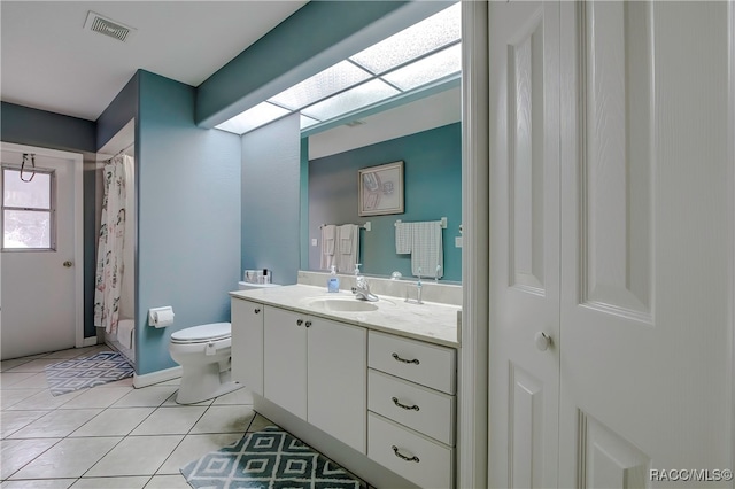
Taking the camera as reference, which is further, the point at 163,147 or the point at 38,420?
the point at 163,147

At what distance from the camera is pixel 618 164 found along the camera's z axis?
0.58m

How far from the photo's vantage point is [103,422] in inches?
79.9

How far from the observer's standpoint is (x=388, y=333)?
4.26ft

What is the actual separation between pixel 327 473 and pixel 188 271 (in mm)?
1990

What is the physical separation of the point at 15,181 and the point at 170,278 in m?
2.10

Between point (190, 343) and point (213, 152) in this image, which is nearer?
point (190, 343)

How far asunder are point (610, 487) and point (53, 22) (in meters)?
3.25

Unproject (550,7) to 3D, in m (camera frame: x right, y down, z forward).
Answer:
(0.41, -0.53, 0.73)

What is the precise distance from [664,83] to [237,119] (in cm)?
290

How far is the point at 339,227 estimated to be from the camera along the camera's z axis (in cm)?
234

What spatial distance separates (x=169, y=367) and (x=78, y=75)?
96.3 inches

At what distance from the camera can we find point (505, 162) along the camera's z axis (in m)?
0.92

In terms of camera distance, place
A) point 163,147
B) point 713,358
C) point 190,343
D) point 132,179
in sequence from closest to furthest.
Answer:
point 713,358 < point 190,343 < point 163,147 < point 132,179

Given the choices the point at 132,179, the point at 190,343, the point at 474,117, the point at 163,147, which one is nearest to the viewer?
the point at 474,117

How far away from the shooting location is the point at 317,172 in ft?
8.13

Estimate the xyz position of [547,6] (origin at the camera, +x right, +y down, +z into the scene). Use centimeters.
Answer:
(41, -54, 74)

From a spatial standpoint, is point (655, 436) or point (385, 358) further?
point (385, 358)

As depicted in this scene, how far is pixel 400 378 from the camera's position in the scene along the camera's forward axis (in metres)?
1.25

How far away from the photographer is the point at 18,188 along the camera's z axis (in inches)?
126

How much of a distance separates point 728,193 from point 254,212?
2.96m

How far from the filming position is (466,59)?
1021 millimetres

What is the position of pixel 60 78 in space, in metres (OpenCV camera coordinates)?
(-2.48, -1.34, 2.62)
